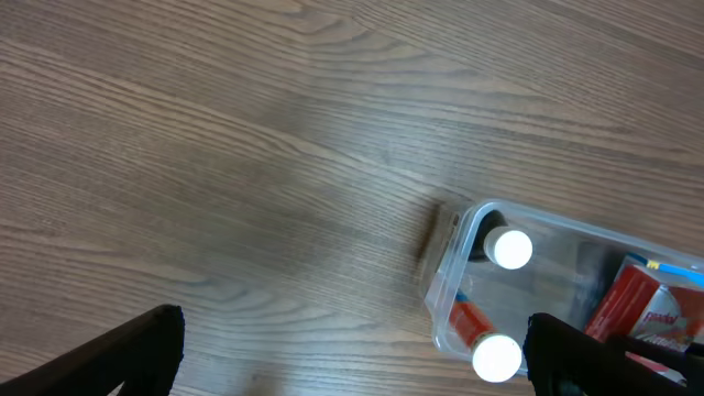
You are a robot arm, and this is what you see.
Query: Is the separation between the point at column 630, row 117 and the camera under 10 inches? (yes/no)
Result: No
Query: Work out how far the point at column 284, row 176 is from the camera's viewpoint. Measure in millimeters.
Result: 355 millimeters
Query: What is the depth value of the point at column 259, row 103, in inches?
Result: 13.6 inches
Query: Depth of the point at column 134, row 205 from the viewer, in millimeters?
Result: 344 millimeters
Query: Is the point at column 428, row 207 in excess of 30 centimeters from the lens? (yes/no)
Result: Yes
